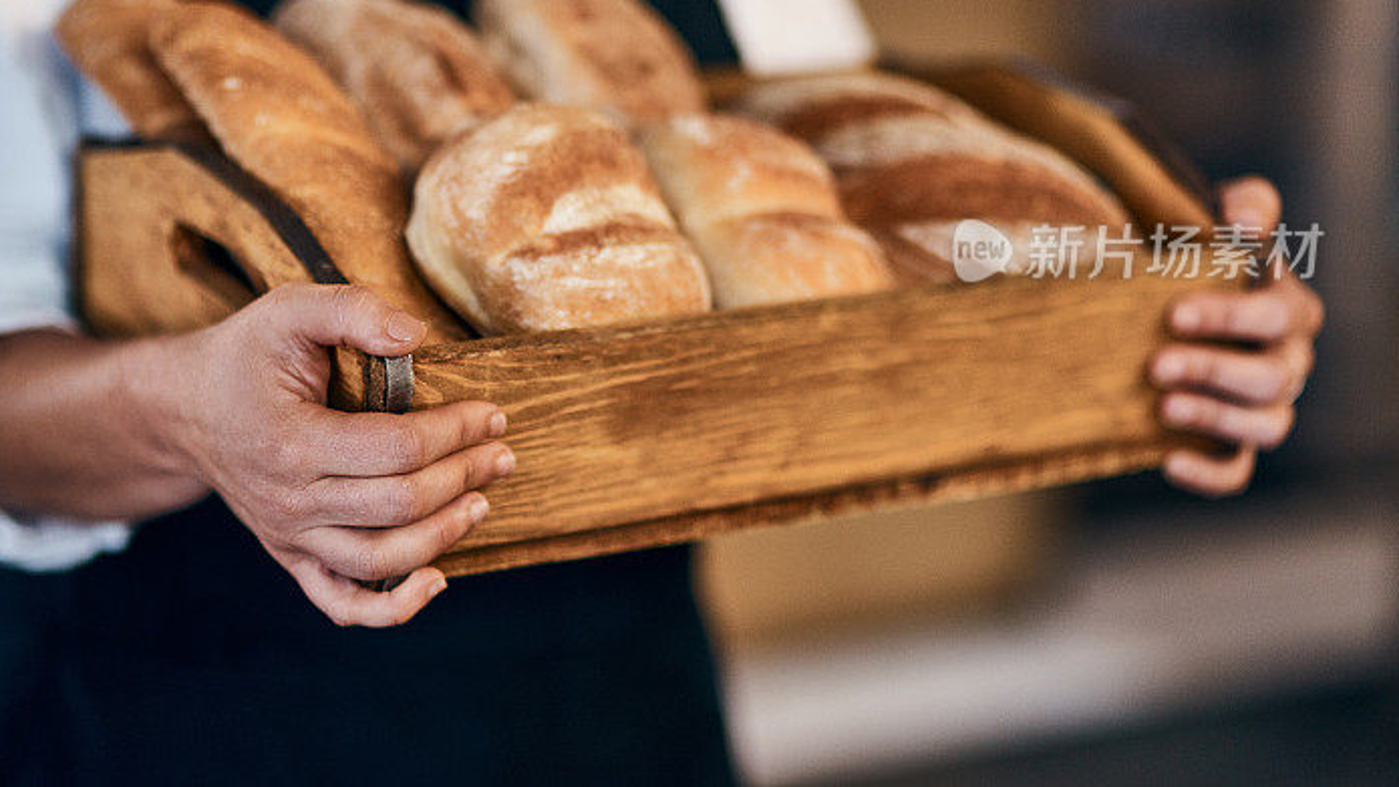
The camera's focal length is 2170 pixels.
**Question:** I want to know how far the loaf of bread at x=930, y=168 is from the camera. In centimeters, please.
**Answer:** Maybe 99.1 cm.

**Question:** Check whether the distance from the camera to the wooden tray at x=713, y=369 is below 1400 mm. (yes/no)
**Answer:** yes

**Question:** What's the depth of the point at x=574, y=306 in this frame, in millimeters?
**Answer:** Looks like 853 mm.

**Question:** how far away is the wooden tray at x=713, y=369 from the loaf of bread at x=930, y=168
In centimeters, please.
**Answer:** Around 19.9 cm, point to point.

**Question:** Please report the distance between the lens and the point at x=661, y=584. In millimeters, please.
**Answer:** Somewhere near 1153 mm.

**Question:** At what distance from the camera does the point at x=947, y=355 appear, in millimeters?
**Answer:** Maybe 903 mm.

